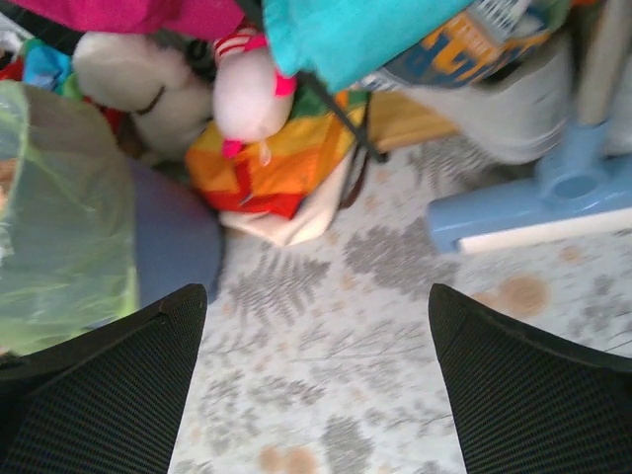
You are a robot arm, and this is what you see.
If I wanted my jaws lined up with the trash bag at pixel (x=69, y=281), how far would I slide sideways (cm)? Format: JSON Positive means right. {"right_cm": -22.5}
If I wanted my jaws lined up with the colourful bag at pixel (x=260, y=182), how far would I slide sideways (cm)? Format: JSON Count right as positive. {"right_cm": -7.0}
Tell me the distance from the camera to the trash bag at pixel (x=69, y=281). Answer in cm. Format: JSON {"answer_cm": 34.4}
